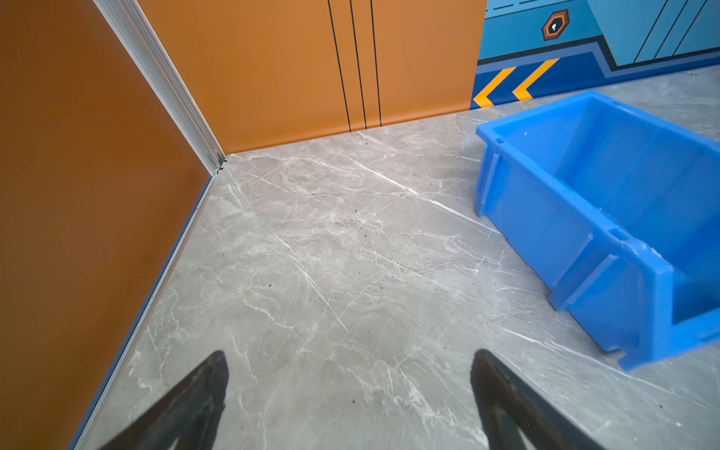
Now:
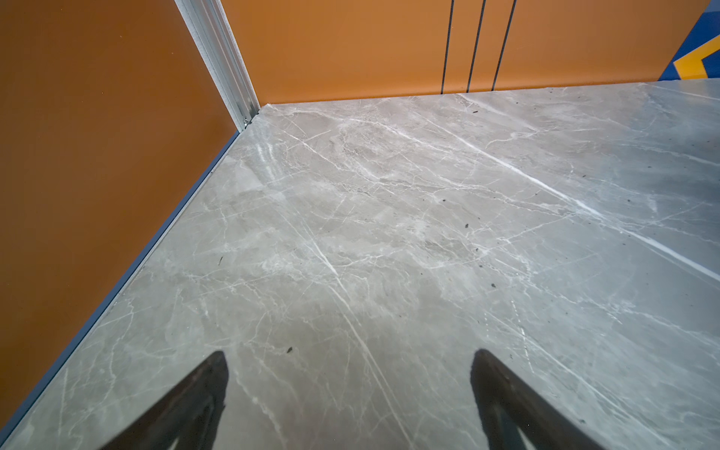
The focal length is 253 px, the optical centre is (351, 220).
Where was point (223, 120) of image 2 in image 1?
[198, 169]
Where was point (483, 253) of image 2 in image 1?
[362, 222]
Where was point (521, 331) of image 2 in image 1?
[375, 251]
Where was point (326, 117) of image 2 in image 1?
[275, 159]
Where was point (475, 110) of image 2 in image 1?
[366, 142]
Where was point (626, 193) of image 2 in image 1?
[431, 180]
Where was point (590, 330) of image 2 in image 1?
[402, 244]
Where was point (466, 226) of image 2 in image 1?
[355, 211]
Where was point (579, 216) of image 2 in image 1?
[408, 195]
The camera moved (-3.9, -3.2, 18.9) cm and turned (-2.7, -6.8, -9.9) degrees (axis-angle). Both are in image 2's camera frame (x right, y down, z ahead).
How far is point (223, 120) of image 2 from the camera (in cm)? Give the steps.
Same point in image 1: (198, 169)
Lens distortion: small
Without the rotation = (198, 169) rotated by (2.7, 6.8, 9.9) degrees = (246, 138)
Parallax in x = 246 - 223 = 23 px
Pixels from centre = 246 - 351 = -105 px
Depth = (focal length * move right - pixels from centre * move ahead) / parallax = (253 * (-3.9) - (-105) * 18.9) / 23 = (-986.7 - (-1984.5)) / 23 = 997.8 / 23 = 43.4 cm
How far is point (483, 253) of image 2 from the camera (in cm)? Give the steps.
Same point in image 1: (362, 222)
Lens distortion: small
Without the rotation = (362, 222) rotated by (2.7, 6.8, 9.9) degrees = (393, 215)
Parallax in x = 393 - 483 = -90 px
Pixels from centre = 393 - 351 = 42 px
Depth = (focal length * move right - pixels from centre * move ahead) / parallax = (253 * (-3.9) - 42 * 18.9) / (-90) = (-986.7 - 793.8) / (-90) = -1780.5 / (-90) = 19.8 cm
